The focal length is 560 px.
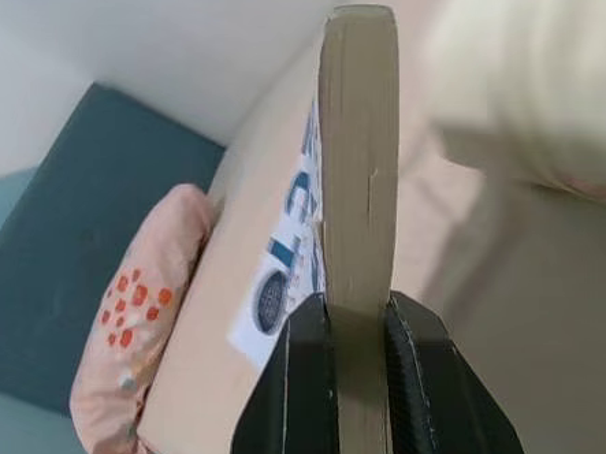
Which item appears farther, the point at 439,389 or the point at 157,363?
the point at 157,363

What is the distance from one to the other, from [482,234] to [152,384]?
96.7 cm

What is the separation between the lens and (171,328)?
112.9 cm

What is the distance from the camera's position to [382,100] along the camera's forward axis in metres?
0.10

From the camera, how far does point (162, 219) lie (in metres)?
1.17

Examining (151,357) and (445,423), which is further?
(151,357)

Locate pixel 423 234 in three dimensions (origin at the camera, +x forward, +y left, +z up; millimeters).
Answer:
(325, -71, -5)

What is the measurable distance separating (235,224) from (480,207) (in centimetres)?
68.4

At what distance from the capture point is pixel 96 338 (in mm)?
1149

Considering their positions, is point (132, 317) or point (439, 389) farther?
point (132, 317)

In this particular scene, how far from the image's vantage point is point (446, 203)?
32.0cm

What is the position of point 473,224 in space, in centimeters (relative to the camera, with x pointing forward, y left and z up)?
(28.2, -8.8, 0.1)

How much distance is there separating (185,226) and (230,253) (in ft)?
1.06

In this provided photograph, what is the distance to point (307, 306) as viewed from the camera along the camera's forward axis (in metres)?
0.10

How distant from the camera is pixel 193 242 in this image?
1.15 m

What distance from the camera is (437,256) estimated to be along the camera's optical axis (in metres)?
0.30

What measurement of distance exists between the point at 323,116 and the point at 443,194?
0.24 metres
